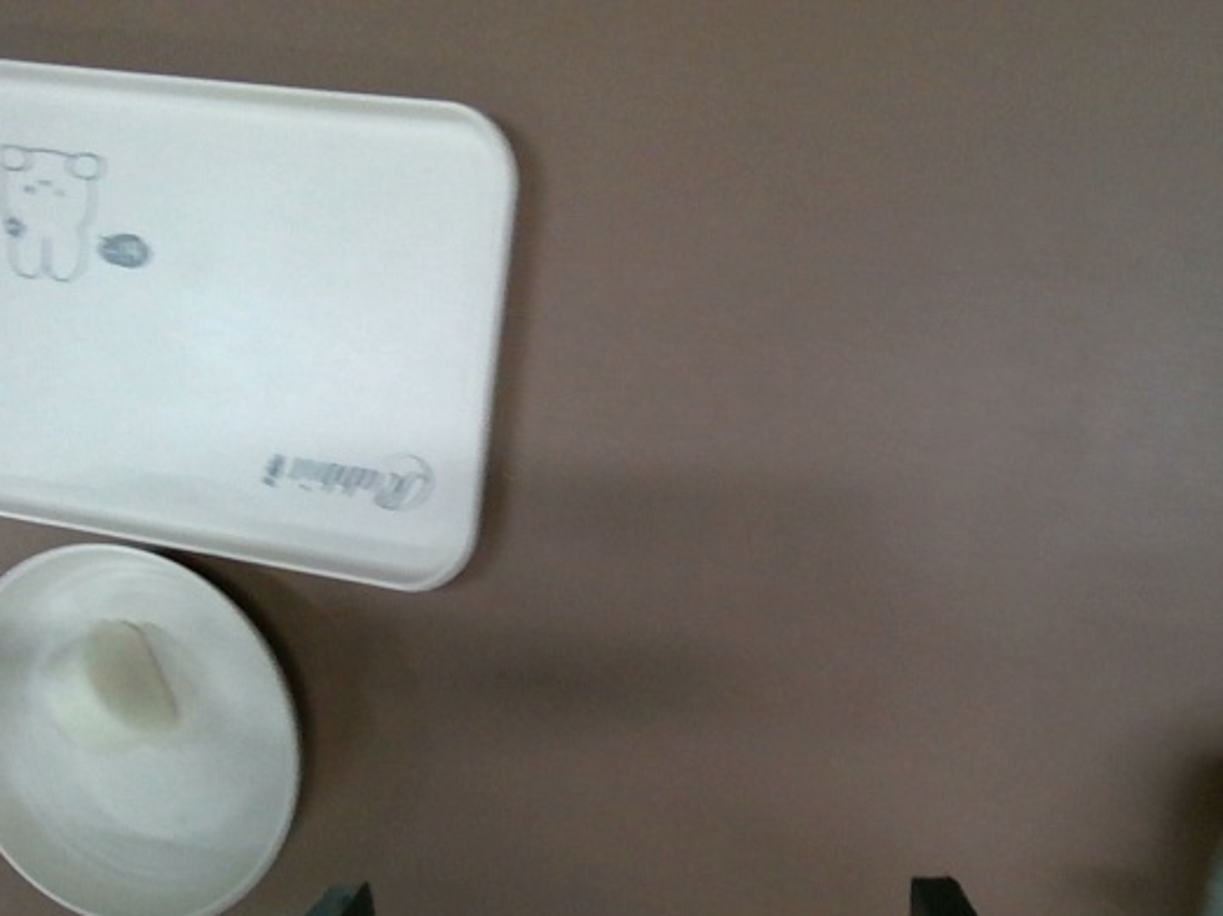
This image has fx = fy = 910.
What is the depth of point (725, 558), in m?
0.410
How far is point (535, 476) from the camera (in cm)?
42.0
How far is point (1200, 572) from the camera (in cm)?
37.4
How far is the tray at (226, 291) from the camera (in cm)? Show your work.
Physical span ≈ 22.2 cm
Opposite edges: (192, 550), (236, 86)
Span in pixels = √((236 − 192)² + (550 − 86)²) = 466 px
Distance from the camera = focal length × physical span ÷ span in pixels = 910 × 22.2 ÷ 466 = 43.4 cm
